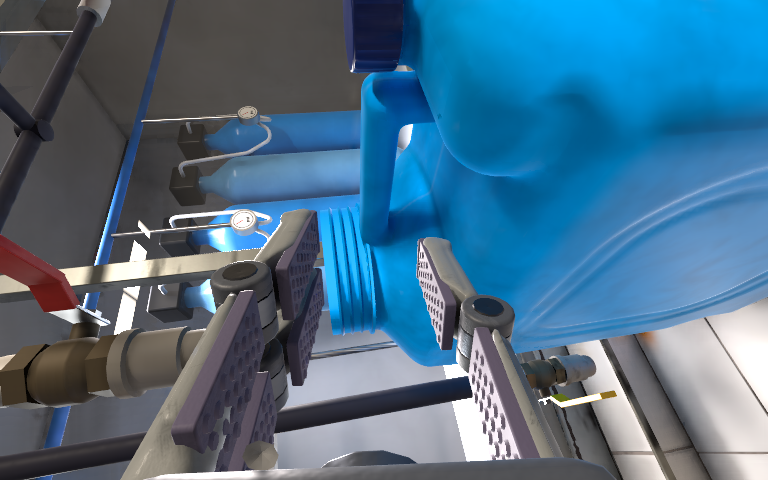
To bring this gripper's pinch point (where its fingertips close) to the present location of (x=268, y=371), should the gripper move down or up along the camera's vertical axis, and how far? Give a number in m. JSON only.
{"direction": "down", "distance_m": 0.022}

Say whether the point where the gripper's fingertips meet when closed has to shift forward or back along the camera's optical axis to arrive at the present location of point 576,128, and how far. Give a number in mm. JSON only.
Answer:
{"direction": "back", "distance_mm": 26}

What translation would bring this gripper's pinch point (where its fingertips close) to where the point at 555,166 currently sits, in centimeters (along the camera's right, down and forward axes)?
(6.4, -4.0, -1.3)

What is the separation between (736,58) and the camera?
10.0cm

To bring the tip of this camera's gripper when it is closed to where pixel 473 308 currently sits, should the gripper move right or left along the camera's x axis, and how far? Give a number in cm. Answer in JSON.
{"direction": "right", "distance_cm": 3.1}

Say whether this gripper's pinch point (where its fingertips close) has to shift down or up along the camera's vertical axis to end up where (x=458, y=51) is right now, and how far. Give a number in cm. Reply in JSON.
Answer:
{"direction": "up", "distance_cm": 7.3}

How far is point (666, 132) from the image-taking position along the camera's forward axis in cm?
10.6

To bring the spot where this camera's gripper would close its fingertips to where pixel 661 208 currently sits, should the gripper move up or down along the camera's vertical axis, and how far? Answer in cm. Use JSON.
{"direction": "up", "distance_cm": 2.8}

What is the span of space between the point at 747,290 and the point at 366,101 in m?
0.341

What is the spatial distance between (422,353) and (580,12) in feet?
0.777

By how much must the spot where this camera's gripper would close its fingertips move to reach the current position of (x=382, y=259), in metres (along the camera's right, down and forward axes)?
(0.004, 0.000, 0.130)

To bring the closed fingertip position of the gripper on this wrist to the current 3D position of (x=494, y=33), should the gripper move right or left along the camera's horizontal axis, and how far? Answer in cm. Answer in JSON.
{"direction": "right", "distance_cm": 3.6}

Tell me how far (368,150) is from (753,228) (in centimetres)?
20.3

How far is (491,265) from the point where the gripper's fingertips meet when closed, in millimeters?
76

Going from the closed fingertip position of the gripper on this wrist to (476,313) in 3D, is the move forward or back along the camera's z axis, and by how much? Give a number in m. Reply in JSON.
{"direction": "back", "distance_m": 0.036}

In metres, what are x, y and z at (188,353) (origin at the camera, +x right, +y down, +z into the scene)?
(-0.100, 0.058, 0.178)

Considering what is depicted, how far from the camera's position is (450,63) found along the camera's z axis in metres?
0.110

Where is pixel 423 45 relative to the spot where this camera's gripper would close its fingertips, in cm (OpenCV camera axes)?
(2.1, -8.9, 0.2)

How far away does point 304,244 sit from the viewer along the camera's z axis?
113 millimetres

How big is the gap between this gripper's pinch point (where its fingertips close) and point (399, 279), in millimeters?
122
